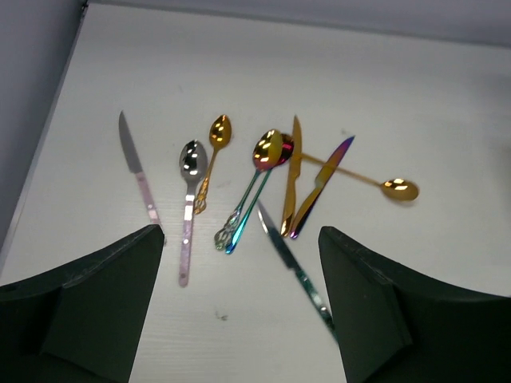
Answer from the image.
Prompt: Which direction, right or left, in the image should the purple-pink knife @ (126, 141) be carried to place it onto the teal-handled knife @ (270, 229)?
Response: right

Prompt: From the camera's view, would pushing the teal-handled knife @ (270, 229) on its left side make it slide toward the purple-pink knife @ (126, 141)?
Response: no

